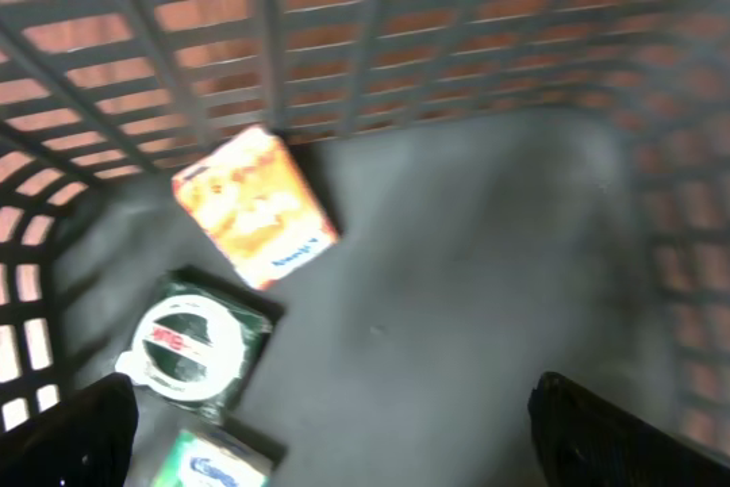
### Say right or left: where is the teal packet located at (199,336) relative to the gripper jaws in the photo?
Left

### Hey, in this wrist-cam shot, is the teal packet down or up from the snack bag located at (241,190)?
Down

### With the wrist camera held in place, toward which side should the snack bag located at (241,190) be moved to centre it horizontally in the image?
Right

